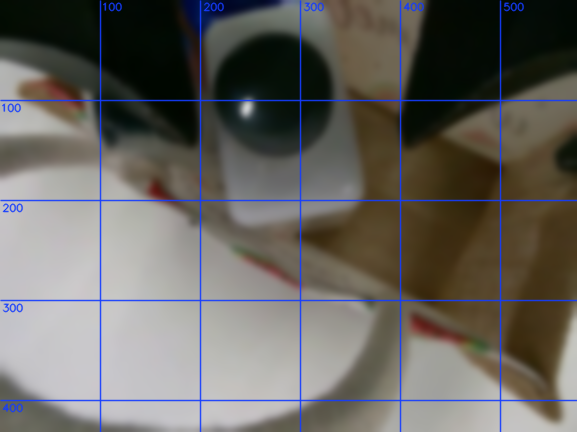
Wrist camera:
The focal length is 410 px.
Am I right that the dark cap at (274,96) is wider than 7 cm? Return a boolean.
false
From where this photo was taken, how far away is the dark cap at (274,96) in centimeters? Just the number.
11.2
